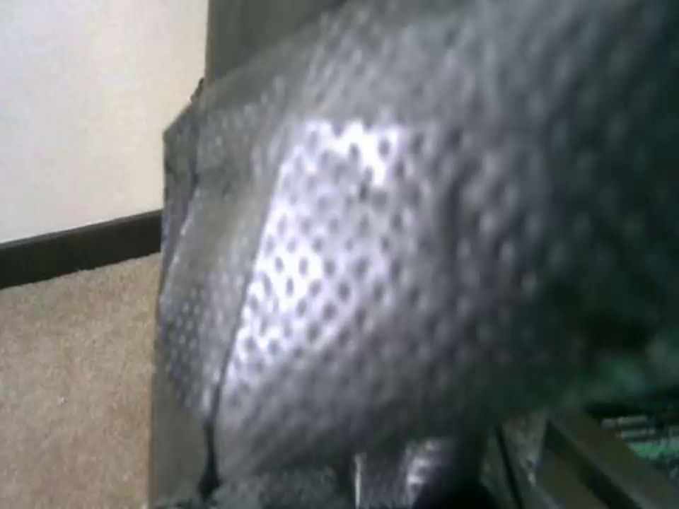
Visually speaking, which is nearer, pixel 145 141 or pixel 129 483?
pixel 129 483

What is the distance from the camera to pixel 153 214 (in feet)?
1.594

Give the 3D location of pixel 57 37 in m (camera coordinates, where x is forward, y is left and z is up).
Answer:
(0.348, 0.287, 0.170)

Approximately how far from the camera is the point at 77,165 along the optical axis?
0.423m

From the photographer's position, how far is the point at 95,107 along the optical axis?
1.294 ft

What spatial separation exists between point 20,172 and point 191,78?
220 mm

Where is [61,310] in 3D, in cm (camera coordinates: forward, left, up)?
(44.1, 35.8, -5.0)

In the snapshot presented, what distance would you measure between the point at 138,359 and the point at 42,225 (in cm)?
21.0

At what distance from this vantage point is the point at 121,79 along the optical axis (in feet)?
1.271

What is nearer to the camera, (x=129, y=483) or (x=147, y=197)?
(x=129, y=483)

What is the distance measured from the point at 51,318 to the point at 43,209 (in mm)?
107

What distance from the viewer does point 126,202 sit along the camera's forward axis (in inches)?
18.46

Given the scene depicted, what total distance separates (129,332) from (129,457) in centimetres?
12.9

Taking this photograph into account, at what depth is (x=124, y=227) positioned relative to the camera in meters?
0.481

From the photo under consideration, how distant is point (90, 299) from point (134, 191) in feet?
0.394

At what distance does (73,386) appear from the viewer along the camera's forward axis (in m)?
0.373

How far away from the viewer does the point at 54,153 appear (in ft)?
1.334

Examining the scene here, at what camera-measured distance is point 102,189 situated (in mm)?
449

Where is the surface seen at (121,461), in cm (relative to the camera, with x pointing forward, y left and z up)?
(32.4, 20.6, -14.3)

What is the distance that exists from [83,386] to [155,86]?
0.266 metres

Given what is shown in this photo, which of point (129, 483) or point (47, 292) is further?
point (47, 292)
